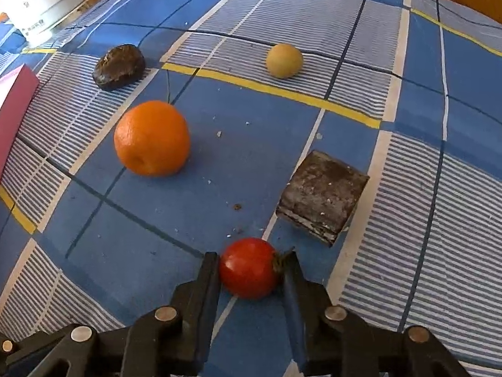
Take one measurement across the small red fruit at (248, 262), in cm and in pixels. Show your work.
True size: about 2.6 cm
Edges: (246, 237), (251, 299)
Apparent size = sqrt((251 - 246)^2 + (299 - 237)^2) = 62 px
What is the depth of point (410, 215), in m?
0.122
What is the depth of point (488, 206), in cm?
11.5
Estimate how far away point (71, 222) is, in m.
0.144
